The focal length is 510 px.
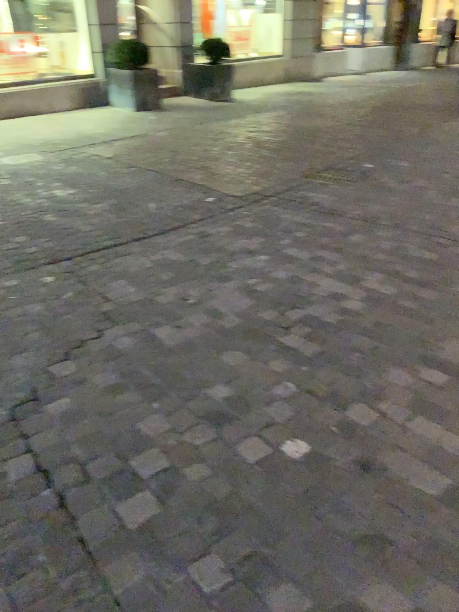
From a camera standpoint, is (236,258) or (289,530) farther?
(236,258)

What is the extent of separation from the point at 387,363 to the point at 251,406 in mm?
641

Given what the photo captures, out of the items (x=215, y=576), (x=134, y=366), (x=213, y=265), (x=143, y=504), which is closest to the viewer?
(x=215, y=576)

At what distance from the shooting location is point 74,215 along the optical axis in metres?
3.91

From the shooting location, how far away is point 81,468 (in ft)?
5.40

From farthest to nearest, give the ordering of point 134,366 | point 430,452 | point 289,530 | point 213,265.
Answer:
point 213,265, point 134,366, point 430,452, point 289,530

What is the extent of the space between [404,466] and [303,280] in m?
1.42

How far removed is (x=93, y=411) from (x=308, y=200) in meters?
2.89

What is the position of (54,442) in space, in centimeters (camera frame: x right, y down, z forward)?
(-60, 50, 176)

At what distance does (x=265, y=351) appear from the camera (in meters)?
2.24

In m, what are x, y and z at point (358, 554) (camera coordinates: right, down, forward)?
(0.35, 0.68, 1.35)

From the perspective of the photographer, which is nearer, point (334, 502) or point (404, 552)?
point (404, 552)

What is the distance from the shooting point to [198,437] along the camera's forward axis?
1.76 meters

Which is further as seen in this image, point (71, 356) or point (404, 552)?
point (71, 356)

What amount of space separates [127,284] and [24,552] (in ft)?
5.49

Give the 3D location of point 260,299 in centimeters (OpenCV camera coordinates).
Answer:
(17, 0, 268)

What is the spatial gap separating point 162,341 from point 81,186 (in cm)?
271

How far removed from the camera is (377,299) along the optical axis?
265 centimetres

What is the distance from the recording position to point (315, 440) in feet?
5.70

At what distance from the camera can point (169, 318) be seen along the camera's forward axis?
253 cm

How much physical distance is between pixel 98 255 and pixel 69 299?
1.93ft

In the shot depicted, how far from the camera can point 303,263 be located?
10.1ft

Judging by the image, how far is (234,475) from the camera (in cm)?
160
